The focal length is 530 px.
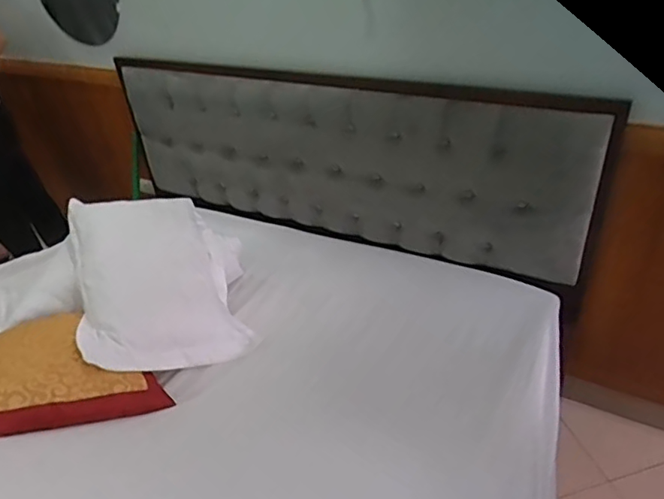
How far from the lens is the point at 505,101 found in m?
1.238

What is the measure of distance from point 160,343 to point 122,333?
10.0 centimetres

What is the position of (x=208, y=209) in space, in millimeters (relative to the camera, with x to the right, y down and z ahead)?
(-485, -158, 2065)

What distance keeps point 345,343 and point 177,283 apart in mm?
640

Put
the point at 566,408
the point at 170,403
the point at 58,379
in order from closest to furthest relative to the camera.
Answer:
the point at 58,379, the point at 170,403, the point at 566,408

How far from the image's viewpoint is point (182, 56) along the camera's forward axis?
1825 mm

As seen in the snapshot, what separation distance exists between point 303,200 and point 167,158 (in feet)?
1.991

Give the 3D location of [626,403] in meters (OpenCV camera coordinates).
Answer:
(0.896, 0.470, 1.603)

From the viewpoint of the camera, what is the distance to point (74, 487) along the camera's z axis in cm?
104.6

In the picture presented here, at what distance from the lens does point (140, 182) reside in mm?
2332

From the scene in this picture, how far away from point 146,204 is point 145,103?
1.824 feet

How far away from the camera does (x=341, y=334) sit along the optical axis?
1.834 metres

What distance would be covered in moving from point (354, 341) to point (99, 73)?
1427 millimetres

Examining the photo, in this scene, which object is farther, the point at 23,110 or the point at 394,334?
the point at 23,110

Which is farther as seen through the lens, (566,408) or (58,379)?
(566,408)

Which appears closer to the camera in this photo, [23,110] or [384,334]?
[384,334]

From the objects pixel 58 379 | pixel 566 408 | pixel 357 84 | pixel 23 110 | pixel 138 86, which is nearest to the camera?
pixel 58 379

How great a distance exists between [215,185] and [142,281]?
27.22 inches

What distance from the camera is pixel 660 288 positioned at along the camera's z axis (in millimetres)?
1296

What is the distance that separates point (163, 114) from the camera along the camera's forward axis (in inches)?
75.88

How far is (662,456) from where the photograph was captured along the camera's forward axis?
1535mm

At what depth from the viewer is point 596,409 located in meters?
1.667

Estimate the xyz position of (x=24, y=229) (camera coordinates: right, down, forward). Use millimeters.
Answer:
(-1382, -89, 2364)
